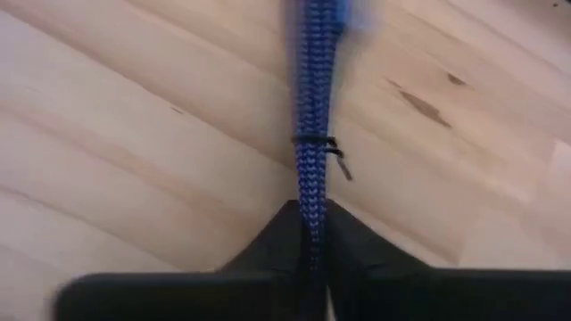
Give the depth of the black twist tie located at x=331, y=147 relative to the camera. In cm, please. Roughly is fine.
Roughly 11 centimetres.
